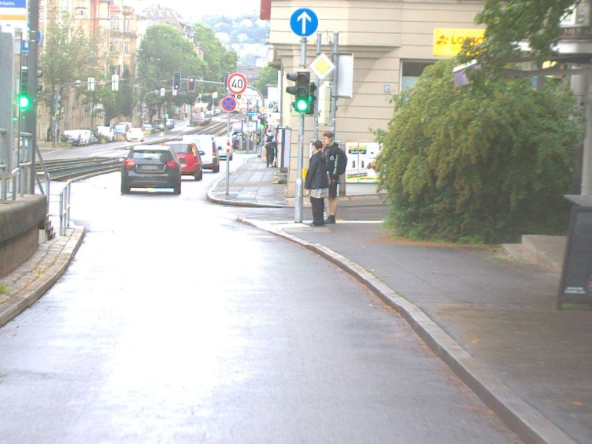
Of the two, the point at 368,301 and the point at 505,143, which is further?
the point at 505,143

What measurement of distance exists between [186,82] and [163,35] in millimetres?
1399

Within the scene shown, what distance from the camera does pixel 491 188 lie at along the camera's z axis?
32144mm

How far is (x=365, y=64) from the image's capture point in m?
43.8

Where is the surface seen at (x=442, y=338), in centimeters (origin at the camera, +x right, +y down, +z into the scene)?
(122, 97, 1655)

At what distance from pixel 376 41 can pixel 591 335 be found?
3503 cm

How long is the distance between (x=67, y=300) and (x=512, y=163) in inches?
516

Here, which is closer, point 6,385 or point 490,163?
point 6,385

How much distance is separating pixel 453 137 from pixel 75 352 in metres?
16.9

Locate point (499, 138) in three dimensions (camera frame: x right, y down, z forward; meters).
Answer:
(3.27, -1.34, 31.88)

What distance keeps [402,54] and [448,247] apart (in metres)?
20.8

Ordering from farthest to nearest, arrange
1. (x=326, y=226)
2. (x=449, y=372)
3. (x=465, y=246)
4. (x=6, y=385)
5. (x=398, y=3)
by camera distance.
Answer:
(x=398, y=3) → (x=326, y=226) → (x=465, y=246) → (x=449, y=372) → (x=6, y=385)

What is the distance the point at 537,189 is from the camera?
32428 millimetres

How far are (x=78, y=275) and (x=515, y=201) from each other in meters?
10.4

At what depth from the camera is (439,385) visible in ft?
44.7

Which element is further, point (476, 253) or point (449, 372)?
point (476, 253)

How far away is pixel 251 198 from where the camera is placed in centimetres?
5076

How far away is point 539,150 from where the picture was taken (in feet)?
107

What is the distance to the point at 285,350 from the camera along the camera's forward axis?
1576 centimetres

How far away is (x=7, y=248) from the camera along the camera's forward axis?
21504 mm

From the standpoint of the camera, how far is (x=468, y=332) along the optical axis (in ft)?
54.8

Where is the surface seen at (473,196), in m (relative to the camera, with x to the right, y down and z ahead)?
(2.93, -0.42, 32.73)

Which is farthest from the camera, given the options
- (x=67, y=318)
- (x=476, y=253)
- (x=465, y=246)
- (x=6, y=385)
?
(x=465, y=246)
